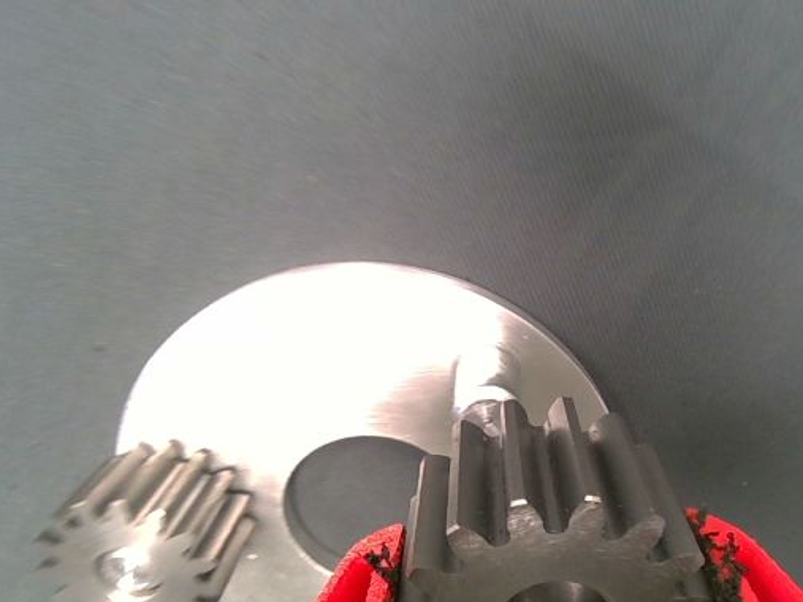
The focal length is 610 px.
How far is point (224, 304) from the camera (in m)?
0.141
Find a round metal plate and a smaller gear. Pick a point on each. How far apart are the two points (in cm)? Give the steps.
Round metal plate: at (312, 357), depth: about 14.6 cm
Smaller gear: at (143, 547), depth: about 13.6 cm
Gap across the image: about 5.6 cm
Depth gap = 14.6 - 13.6 = 1.0 cm
Distance = sqrt(gap across the image^2 + depth gap^2) = sqrt(5.6^2 + 1.0^2) = 5.7 cm
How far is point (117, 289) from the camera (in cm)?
14.5
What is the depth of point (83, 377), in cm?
15.4
